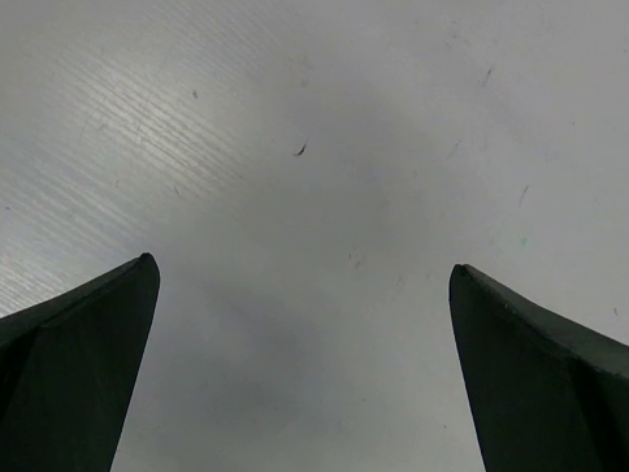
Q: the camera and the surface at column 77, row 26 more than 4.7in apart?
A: yep
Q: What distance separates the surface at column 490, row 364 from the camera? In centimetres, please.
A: 11.5cm
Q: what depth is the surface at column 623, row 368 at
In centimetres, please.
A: 7.6cm
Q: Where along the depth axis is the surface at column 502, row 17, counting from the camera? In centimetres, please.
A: 34.3cm
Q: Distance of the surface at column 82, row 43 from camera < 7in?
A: nope
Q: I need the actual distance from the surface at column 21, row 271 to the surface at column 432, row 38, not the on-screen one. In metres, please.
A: 0.281m
